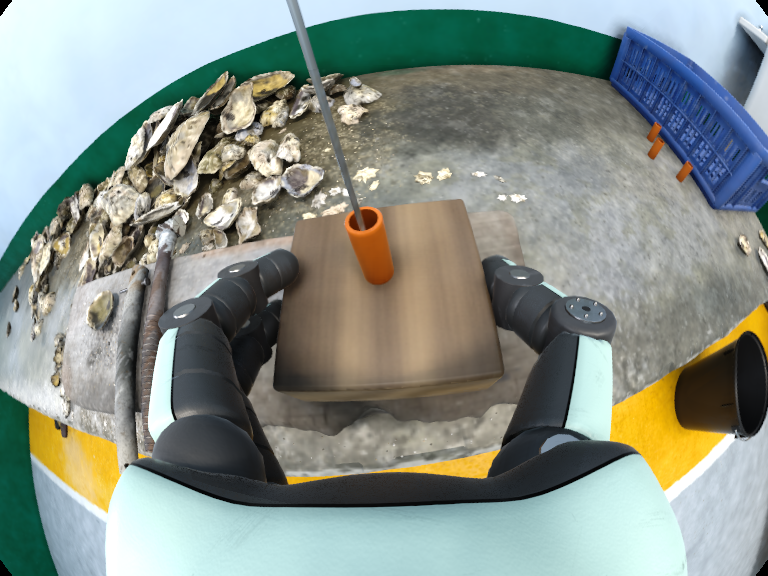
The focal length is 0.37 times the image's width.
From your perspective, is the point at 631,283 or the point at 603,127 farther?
the point at 603,127

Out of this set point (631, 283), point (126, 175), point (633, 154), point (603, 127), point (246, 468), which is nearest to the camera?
point (246, 468)

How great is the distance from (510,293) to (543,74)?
1.960 feet

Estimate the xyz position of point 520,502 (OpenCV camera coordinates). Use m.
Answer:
(0.018, 0.028, 0.027)

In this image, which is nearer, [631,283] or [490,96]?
[631,283]

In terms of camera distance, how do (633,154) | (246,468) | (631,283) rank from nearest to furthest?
(246,468) < (631,283) < (633,154)

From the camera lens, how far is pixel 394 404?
17.4 cm

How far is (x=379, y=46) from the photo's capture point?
15.12 inches

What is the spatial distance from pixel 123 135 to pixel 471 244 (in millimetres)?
764

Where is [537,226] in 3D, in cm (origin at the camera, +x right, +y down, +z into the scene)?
(15.9, -6.4, 26.0)

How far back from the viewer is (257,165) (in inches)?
12.48

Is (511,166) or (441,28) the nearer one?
(511,166)

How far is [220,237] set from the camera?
0.30m

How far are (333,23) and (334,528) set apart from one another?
0.57m

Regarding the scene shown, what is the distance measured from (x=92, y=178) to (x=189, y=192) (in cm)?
54.2

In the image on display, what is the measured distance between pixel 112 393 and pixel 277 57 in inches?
22.61

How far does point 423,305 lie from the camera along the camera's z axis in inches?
5.29

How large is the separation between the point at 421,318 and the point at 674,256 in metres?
0.37

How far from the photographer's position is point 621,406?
0.51 m

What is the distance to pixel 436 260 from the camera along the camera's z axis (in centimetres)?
14.6

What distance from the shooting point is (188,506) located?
0.02 meters

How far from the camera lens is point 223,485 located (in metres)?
0.03

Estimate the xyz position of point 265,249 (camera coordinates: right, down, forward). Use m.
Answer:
(-0.106, -0.034, 0.237)
